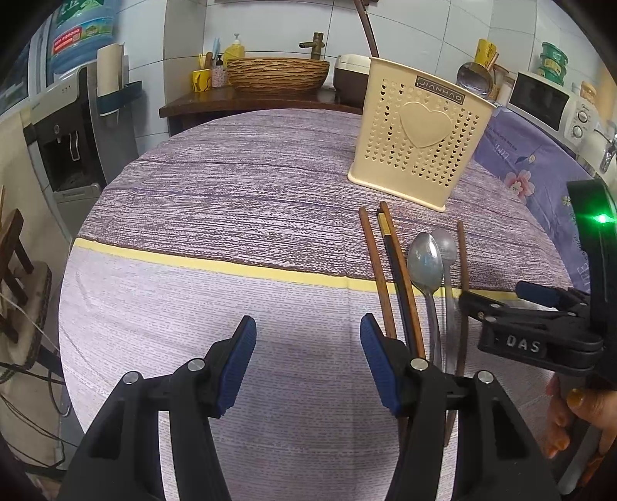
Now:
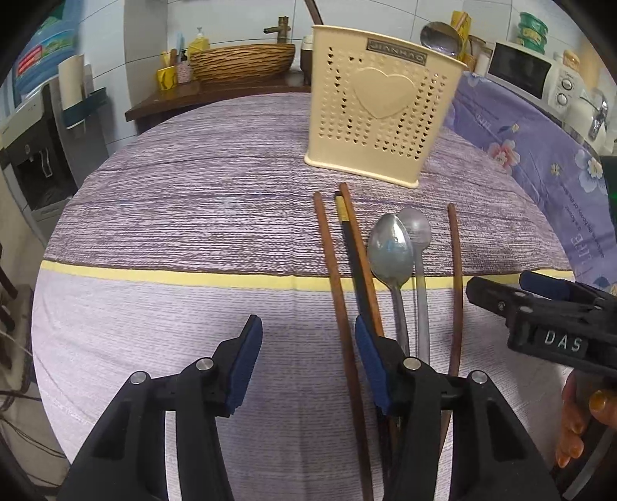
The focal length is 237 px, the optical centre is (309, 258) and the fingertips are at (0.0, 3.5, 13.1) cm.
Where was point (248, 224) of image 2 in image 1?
[303, 229]
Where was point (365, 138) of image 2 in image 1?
[404, 164]
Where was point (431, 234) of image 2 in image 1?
[456, 253]
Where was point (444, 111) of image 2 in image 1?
[474, 146]
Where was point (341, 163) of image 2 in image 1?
[382, 183]
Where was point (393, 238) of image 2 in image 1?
[428, 253]
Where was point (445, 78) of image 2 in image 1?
[477, 117]
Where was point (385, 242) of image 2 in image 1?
[421, 256]
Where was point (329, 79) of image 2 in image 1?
[380, 108]
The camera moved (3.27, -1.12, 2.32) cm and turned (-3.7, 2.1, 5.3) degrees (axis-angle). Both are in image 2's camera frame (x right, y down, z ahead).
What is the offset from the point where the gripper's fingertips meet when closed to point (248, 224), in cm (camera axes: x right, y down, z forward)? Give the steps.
In image 1: (303, 229)
Lens distortion: small
With the camera's turn undone = (303, 229) rotated by (3.7, -2.1, -5.3) degrees = (291, 214)
Disparity in x = 291 - 248 = 43 px
Pixels from centre = 291 - 309 = -18 px
Depth = (focal length * move right - pixels from centre * move ahead) / disparity = (237 * 3.27 - (-18) * 2.32) / 43 = (774.99 - (-41.76)) / 43 = 816.75 / 43 = 19.0 cm
Right of the camera = (x - centre x) * depth / focal length = (248 - 309) * 19.0 / 237 = -4.9 cm
Down from the camera = (y - centre y) * depth / focal length = (224 - 258) * 19.0 / 237 = -2.7 cm
Offset = (right, down, depth) - fingertips = (-4.9, -2.7, 19.0) - (0.0, 3.5, 13.1) = (-4.9, -6.2, 5.9) cm
Between the fingers? no
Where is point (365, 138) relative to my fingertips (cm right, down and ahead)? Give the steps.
In image 1: (404, 164)
Lens distortion: too large to triangulate
Depth ~ 21.2 cm
Right of the camera ~ 5.6 cm
Down from the camera ~ -12.1 cm
Offset = (right, down, depth) - fingertips = (5.6, -12.1, 21.2) - (0.0, 3.5, 13.1) = (5.6, -15.6, 8.1) cm
Between the fingers? no
